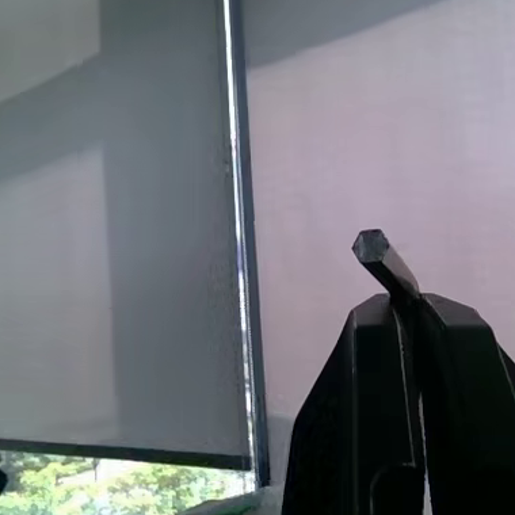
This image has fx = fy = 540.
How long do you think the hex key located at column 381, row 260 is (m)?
~0.014 m
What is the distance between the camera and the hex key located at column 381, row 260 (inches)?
~3.2 in
